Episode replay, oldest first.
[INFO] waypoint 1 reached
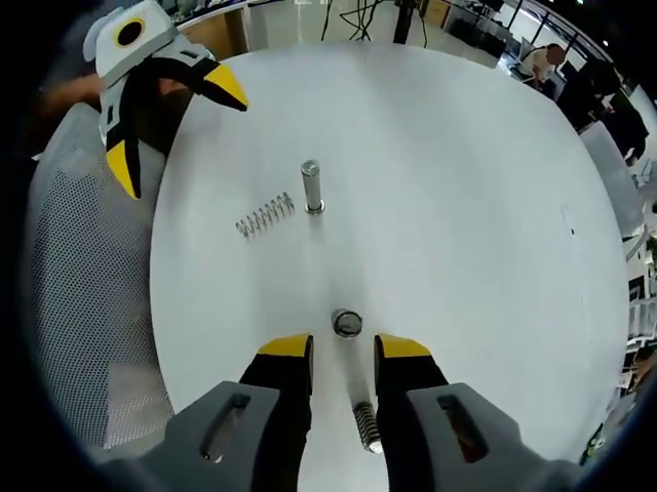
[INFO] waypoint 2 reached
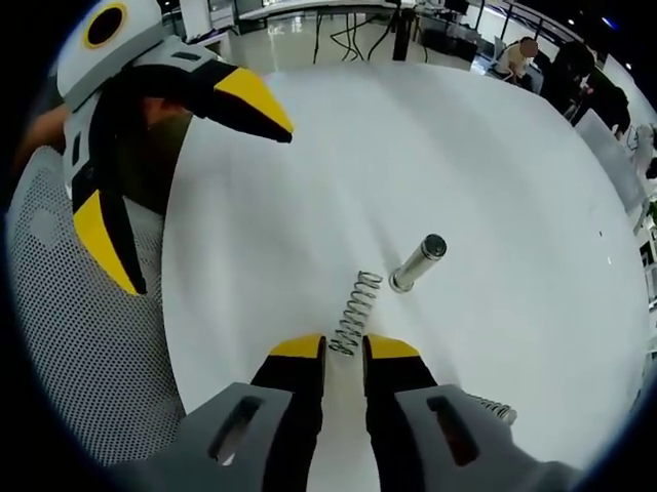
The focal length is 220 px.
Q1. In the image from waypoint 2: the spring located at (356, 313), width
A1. 0.6 in

